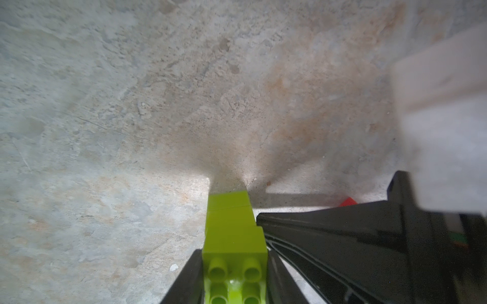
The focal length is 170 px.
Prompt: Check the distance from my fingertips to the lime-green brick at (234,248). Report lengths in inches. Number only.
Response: 0.6

